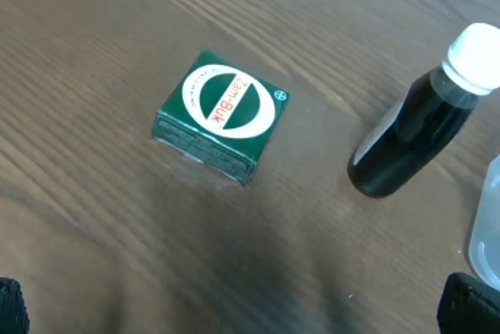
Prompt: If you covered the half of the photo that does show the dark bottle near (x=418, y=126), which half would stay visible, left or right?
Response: Left.

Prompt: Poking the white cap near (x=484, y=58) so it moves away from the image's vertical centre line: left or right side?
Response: Left.

